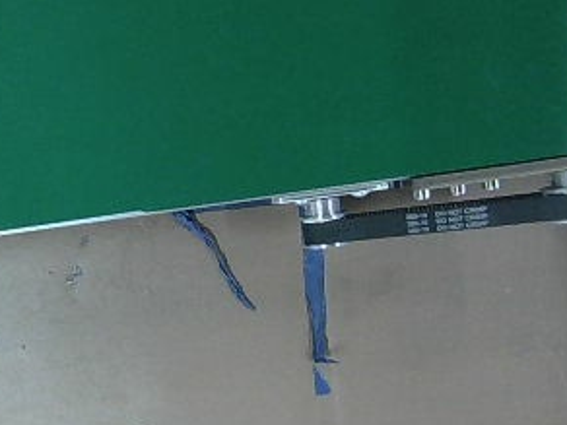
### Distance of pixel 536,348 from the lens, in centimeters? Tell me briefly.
The camera is separated from pixel 536,348 by 45.6 centimeters.

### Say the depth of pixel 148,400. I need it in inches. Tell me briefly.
Along the camera's viewing axis, pixel 148,400 is 17.4 inches out.

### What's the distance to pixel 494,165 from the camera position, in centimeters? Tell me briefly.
From the viewpoint of this photo, pixel 494,165 is 37.2 centimeters away.

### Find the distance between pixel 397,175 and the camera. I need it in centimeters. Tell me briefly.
From the viewpoint of this photo, pixel 397,175 is 36.9 centimeters away.

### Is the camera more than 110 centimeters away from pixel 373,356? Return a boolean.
False

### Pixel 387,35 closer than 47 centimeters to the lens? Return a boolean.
True

